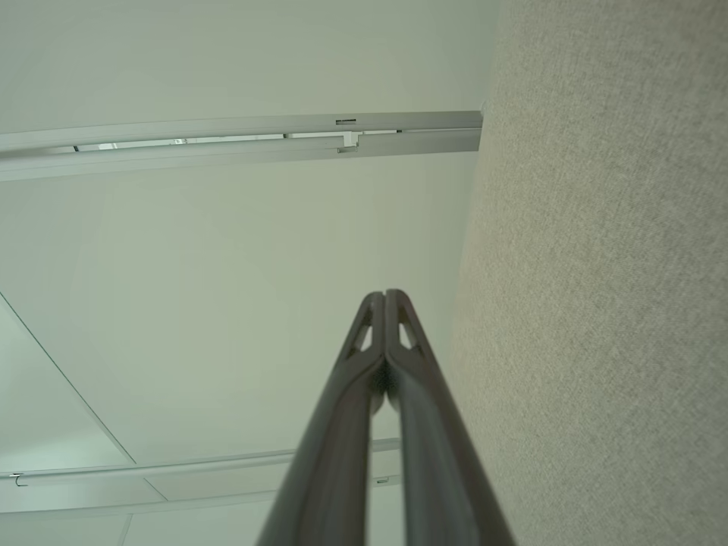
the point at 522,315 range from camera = 27 centimeters
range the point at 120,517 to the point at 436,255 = 135 centimeters
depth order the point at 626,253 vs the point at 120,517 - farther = The point at 120,517
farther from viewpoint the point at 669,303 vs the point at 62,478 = The point at 62,478
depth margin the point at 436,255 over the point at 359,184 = 11 centimeters
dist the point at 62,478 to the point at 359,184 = 133 centimeters
